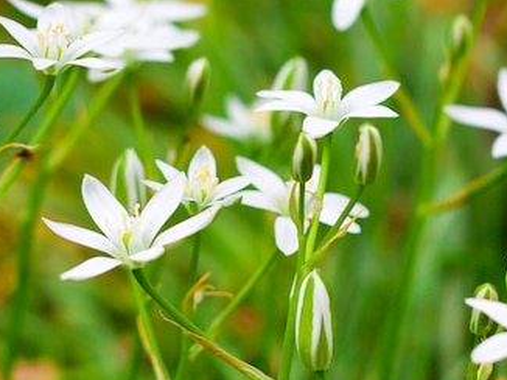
Teleop here, how wide is the flower bud at (x=314, y=324) so I can set the jaws in mm?
=> To grasp the flower bud at (x=314, y=324), the gripper must open about 8 millimetres.
Measure how far the star of bethlehem flower at (x=128, y=228) and the flower bud at (x=314, y=324) are from each other. I need it in mm.
=> A string stretched from the star of bethlehem flower at (x=128, y=228) to the flower bud at (x=314, y=324) would measure 48 millimetres.
How long is the flower bud at (x=314, y=324) in actual size in mm?
=> At its longest, the flower bud at (x=314, y=324) measures roughly 21 millimetres.
Report the longest visible dimension of the star of bethlehem flower at (x=128, y=228). I need it in mm.
=> The longest measurement of the star of bethlehem flower at (x=128, y=228) is around 34 millimetres.
